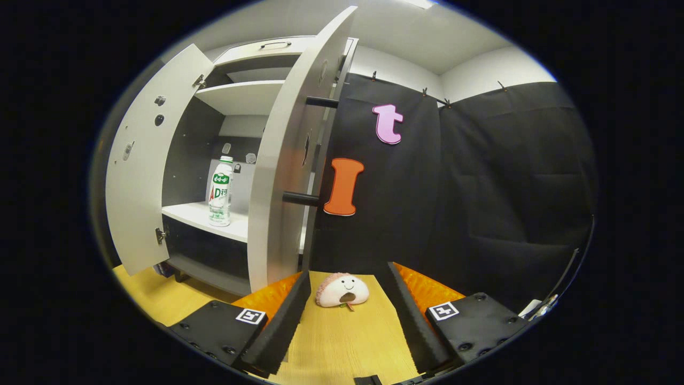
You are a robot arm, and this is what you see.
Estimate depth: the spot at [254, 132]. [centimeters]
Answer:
62.7 centimeters
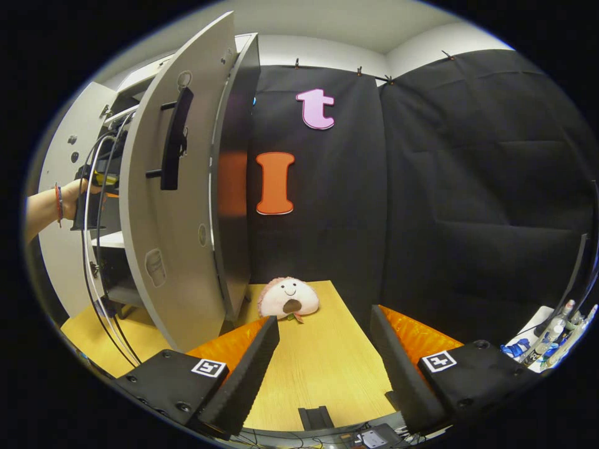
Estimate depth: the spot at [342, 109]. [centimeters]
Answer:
88.5 centimeters
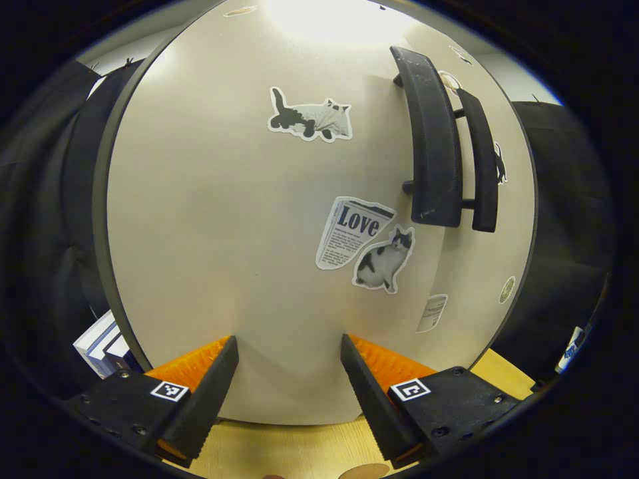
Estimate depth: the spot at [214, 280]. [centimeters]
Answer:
11.7 centimeters
